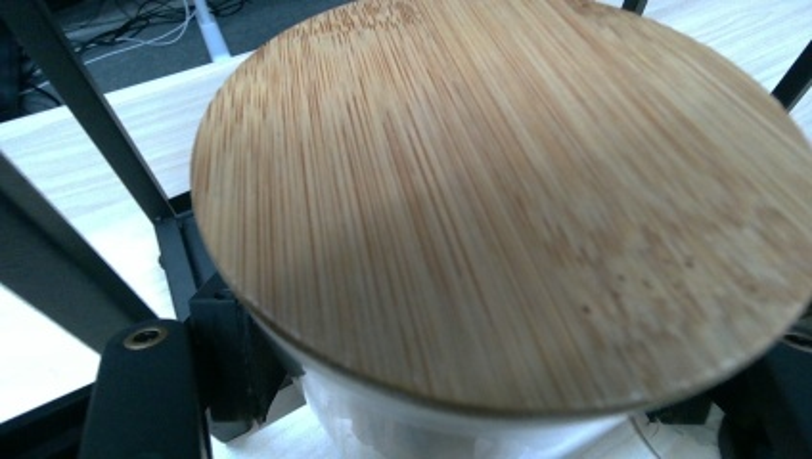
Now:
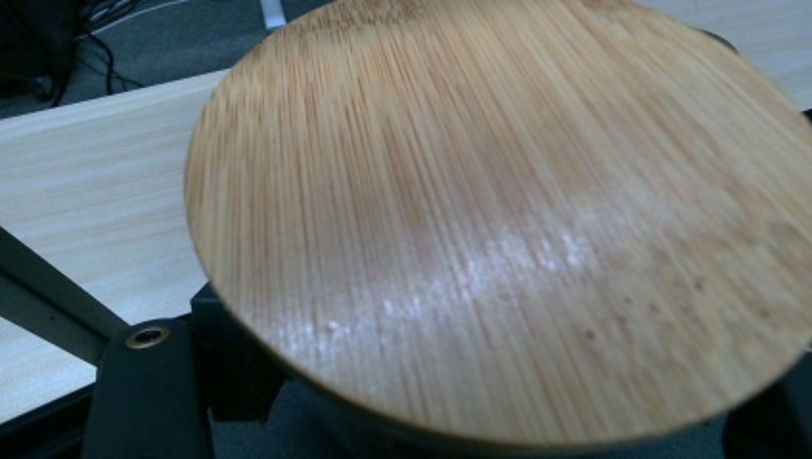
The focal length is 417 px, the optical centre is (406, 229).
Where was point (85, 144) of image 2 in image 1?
hidden
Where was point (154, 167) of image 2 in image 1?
[158, 131]
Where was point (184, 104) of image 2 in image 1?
[173, 90]
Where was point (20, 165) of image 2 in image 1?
[53, 141]
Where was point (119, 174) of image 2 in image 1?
[133, 138]
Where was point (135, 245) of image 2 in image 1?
[155, 176]
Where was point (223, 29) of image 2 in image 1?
[171, 71]
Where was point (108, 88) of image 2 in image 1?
hidden
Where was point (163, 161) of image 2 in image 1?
[165, 127]
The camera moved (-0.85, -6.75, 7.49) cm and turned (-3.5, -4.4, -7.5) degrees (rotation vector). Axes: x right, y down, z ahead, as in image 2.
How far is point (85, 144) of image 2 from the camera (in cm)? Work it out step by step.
Match in image 1: hidden, so can't triangulate
Depth by eye ≈ 20.1 cm
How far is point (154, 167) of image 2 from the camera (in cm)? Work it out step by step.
Match in image 1: (158, 131)
Lens distortion: small
Without the rotation = (158, 131) rotated by (3.5, 4.4, 7.5) degrees = (211, 79)
Parallax in y = 79 − 167 = -88 px
Pixels from centre = 79 − 229 = -150 px
Depth = (focal length × move down − pixels from centre × move ahead) / parallax = (417 × (-6.75) − (-150) × 7.49) / (-88) = (-2814.75 − (-1123.5)) / (-88) = -1691.25 / (-88) = 19.2 cm
